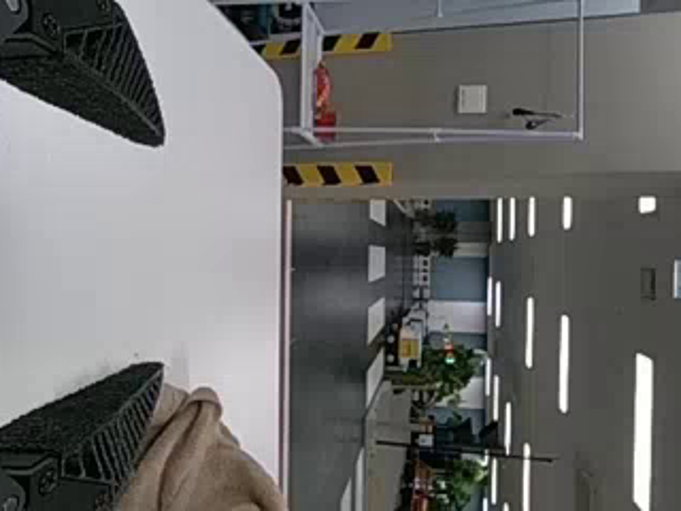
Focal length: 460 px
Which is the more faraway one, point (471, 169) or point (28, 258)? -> Point (471, 169).
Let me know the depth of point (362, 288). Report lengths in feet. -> Somewhere near 20.9 feet.
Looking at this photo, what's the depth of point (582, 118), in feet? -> 5.9 feet.
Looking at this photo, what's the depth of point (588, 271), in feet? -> It's about 17.3 feet away.
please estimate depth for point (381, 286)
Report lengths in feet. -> It's roughly 27.4 feet from the lens.
